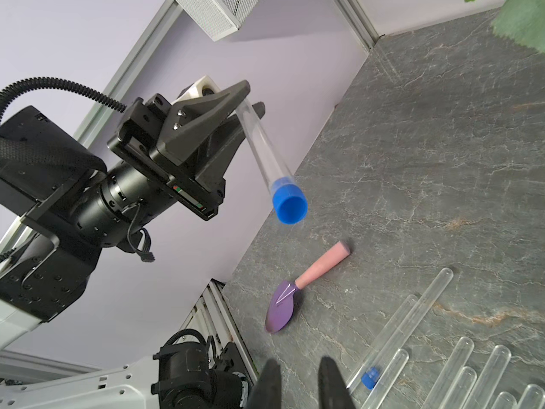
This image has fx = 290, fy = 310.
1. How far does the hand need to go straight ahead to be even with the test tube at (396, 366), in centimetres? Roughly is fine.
Along where the gripper points, the separation between its tips and the test tube at (396, 366) is 16 centimetres.
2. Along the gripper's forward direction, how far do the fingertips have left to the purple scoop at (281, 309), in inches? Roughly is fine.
Along the gripper's pointing direction, the purple scoop at (281, 309) lies ahead of the fingertips by 12 inches.
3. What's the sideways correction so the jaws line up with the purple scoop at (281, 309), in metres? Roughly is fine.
The lateral move that lines the hand up with the purple scoop at (281, 309) is 0.03 metres left.
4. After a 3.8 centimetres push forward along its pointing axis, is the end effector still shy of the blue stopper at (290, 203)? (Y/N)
Y
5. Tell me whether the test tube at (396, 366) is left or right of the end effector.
With respect to the fingers, the test tube at (396, 366) is located on the right.
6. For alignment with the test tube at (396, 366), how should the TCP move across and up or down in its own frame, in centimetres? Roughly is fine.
To line the gripper up with the test tube at (396, 366) in its own frame, it should move 11 centimetres right and 20 centimetres down.
